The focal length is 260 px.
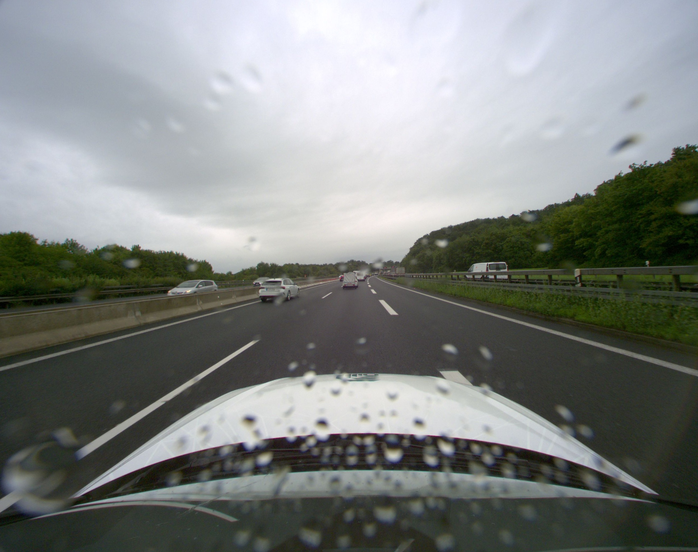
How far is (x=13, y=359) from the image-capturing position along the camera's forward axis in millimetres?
5281

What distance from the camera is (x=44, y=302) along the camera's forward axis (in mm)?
19544

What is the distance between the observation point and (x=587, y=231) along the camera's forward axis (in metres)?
41.2

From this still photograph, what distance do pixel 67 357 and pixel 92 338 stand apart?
238cm

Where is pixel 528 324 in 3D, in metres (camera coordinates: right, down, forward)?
(5.08, 1.45, 7.62)

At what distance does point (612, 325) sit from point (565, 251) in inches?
1939

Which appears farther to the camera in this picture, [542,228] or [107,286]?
[542,228]

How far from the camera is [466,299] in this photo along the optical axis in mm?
15371

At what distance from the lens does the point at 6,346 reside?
18.1 feet

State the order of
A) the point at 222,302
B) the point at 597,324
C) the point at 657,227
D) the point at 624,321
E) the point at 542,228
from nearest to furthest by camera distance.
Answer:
1. the point at 624,321
2. the point at 597,324
3. the point at 222,302
4. the point at 657,227
5. the point at 542,228

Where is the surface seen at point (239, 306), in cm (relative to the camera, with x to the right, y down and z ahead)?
(-624, 170, 1425)

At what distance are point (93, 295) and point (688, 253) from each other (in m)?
53.8

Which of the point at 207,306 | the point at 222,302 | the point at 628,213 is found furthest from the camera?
the point at 628,213

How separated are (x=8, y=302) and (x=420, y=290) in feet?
97.9

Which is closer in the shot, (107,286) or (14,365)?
(14,365)

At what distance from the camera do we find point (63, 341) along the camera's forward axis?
6474 millimetres

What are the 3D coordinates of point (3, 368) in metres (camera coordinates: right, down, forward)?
(-6.36, 1.68, 4.74)

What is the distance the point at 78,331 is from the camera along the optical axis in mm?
6920

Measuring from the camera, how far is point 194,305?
11.9m

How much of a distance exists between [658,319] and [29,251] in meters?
70.0

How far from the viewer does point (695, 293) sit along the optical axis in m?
5.34

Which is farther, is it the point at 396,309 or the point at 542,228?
the point at 542,228

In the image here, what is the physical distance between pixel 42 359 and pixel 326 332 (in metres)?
5.77
